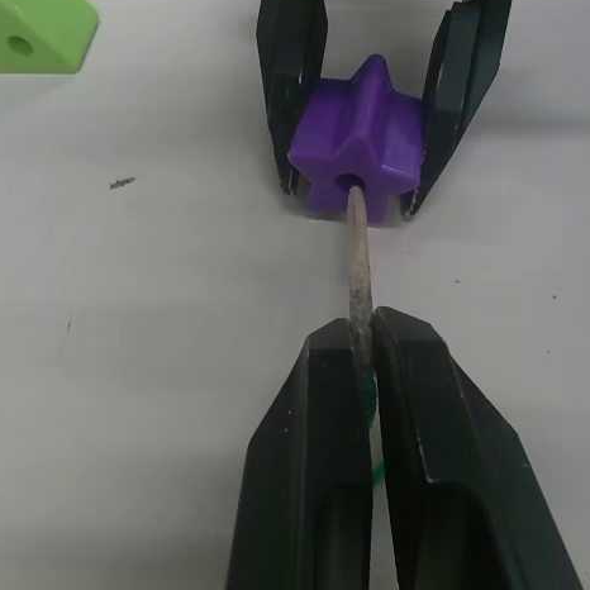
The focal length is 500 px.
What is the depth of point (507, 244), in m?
0.136
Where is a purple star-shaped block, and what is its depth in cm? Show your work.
Pixel: (360, 131)
Edge pixels: (351, 185), (375, 54)
Apparent span = √((375 − 351)² + (185 − 54)²) = 133 px
Physical span ≈ 3.3 cm
Distance = focal length × physical span / apparent span = 500 × 3.3 / 133 = 12.4 cm
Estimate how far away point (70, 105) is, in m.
0.166
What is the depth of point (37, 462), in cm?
11.2
